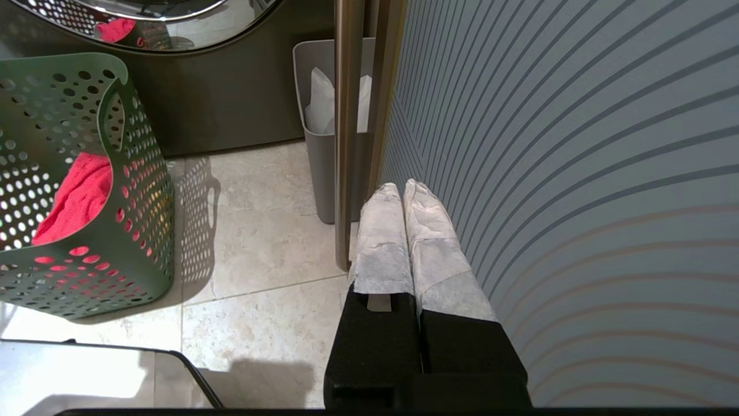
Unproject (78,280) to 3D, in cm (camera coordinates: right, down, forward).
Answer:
(-43.3, 10.7, 54.8)

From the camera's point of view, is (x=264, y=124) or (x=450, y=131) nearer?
(x=450, y=131)

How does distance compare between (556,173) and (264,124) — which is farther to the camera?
(264,124)

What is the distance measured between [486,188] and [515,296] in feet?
0.265

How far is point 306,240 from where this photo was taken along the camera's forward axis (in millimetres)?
823

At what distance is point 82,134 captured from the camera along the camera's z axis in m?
0.744

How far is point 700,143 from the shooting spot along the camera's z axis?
0.133 m

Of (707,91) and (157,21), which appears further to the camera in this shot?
(157,21)

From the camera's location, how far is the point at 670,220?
0.149 metres

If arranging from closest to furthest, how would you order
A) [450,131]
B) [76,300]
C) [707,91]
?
[707,91]
[450,131]
[76,300]

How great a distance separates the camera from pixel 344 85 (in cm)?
36.2

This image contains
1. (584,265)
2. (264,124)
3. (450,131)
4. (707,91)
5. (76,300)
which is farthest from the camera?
(264,124)

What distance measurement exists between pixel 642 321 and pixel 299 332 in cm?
63.0

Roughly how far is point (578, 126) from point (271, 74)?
713 millimetres

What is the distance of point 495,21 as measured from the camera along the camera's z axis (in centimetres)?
23.0

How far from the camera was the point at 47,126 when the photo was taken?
709 millimetres

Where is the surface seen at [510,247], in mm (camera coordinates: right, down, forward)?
(98, 27, 261)

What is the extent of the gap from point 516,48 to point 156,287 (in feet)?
2.323

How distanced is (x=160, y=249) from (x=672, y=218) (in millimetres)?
726

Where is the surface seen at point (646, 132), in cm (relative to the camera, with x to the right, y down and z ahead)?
(11.3, -3.1, 15.2)

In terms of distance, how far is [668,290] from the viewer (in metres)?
0.155

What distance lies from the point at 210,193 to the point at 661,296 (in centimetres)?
87.0

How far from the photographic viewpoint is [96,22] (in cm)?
61.9
